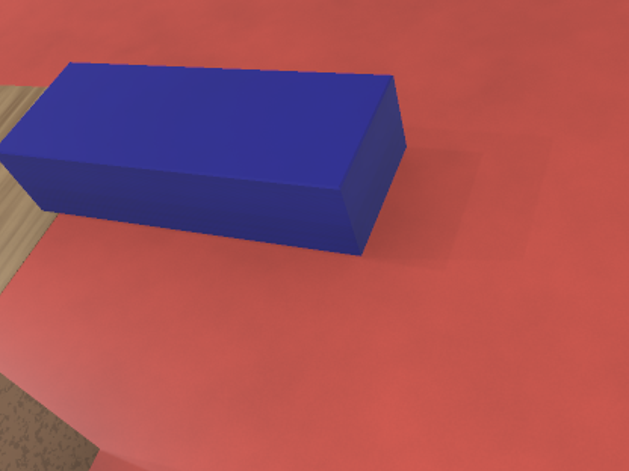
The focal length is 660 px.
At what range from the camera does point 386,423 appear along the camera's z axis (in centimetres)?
20.6

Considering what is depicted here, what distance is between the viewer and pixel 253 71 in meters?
0.28

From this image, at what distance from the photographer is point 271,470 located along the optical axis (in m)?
0.21

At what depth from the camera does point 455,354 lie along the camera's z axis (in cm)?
21.6

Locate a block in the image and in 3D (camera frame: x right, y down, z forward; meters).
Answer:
(213, 151), at (-0.038, -0.031, 0.257)

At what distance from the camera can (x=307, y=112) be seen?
0.847 ft

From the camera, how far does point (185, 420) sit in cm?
22.7

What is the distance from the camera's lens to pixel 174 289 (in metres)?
0.27

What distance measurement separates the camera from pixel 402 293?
238 millimetres
